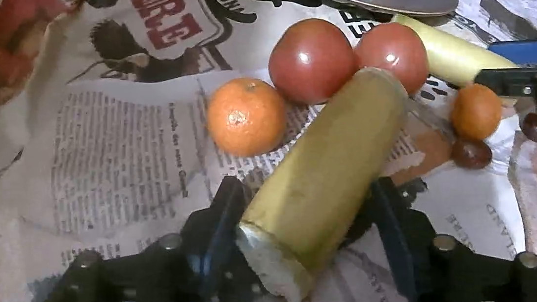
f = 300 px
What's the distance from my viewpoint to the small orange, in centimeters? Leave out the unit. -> 12.5
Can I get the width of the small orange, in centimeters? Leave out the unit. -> 3.5
